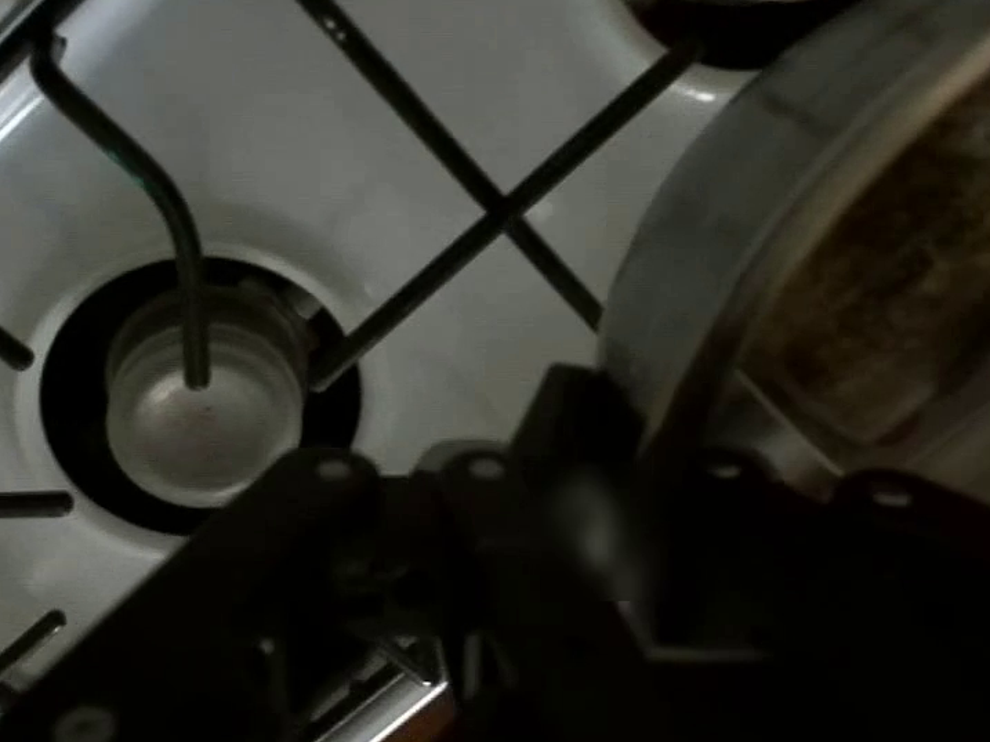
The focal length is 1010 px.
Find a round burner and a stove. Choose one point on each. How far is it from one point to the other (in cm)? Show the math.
Round burner: pixel (162, 446), depth ≈ 31.1 cm
Stove: pixel (272, 264), depth ≈ 30.9 cm
Offset in the image plane ≈ 6.6 cm
Depth offset = 31.1 - 30.9 = 0.2 cm
Total distance = sqrt(offset in the image plane^2 + depth offset^2) = sqrt(6.6^2 + 0.2^2) = 6.6 cm
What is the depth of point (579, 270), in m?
0.325
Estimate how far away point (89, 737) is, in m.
0.082
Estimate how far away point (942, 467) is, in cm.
17.8
